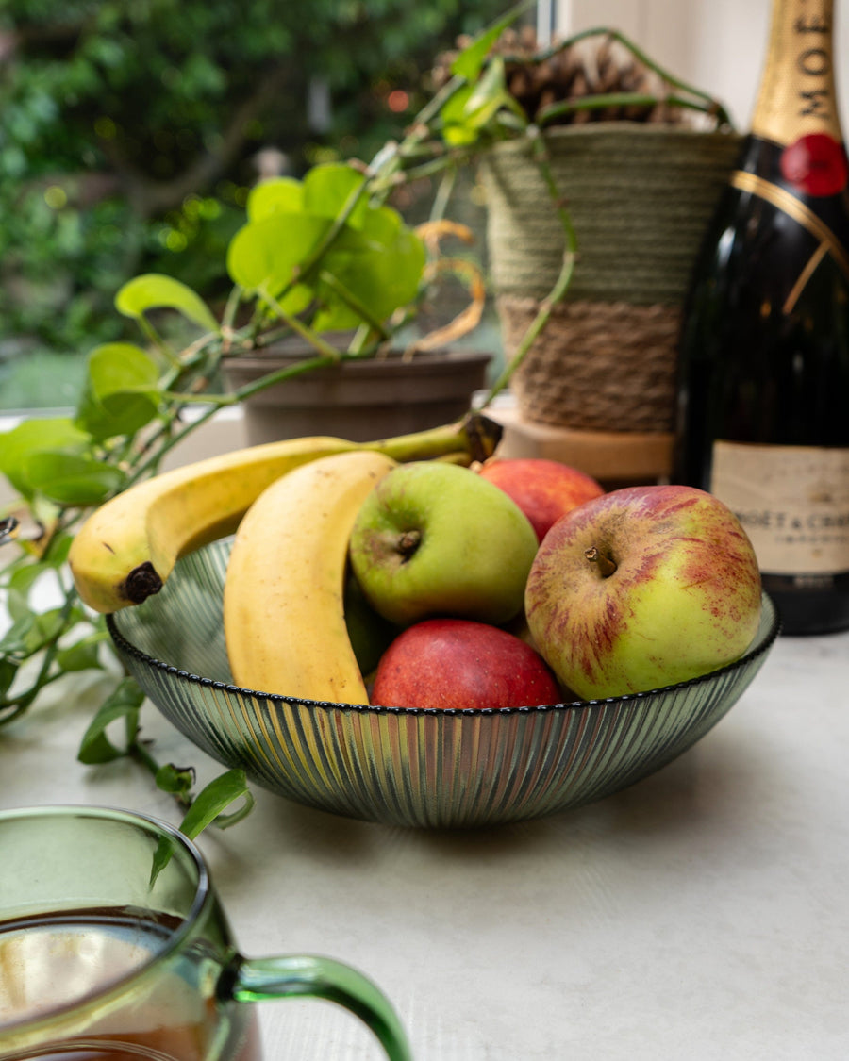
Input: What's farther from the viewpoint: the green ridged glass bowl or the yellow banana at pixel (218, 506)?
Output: the yellow banana
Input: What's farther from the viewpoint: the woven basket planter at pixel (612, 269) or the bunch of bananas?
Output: the woven basket planter
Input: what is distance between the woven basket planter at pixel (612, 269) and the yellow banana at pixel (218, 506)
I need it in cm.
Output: about 27.4 cm
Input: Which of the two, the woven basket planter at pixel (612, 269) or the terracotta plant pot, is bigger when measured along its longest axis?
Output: the woven basket planter
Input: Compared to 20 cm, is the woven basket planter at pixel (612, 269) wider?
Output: no
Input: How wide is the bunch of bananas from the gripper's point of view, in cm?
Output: about 9.5 cm
